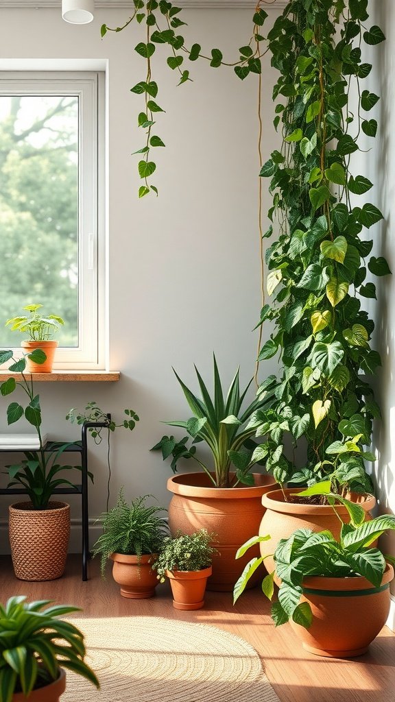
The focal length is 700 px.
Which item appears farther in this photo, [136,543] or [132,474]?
[132,474]

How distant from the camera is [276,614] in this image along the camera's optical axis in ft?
6.66

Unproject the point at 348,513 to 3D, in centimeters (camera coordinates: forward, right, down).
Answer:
(230, 49, 53)

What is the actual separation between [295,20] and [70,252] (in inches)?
57.1

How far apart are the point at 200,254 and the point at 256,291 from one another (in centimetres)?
31

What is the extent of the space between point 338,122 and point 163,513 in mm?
1869

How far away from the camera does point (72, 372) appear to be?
316cm

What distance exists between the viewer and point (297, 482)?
2529 millimetres

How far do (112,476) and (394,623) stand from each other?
1442mm

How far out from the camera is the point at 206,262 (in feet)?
10.7

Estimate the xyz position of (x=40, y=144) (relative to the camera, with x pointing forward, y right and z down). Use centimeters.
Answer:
(341, -76, -100)

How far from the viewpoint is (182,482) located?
301cm

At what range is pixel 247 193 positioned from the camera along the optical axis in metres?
3.26

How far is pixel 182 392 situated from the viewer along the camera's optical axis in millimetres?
3256

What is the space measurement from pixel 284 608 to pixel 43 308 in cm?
198

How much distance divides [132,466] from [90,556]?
440 mm

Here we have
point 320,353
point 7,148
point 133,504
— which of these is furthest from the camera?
point 7,148

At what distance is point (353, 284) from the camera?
8.62 ft

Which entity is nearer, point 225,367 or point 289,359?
point 289,359

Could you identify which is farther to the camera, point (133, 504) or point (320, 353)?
point (133, 504)

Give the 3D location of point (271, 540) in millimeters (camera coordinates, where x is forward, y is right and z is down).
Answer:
(2369, 250, 637)

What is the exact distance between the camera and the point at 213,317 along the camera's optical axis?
10.7 ft

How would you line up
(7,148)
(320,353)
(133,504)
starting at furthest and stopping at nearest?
1. (7,148)
2. (133,504)
3. (320,353)
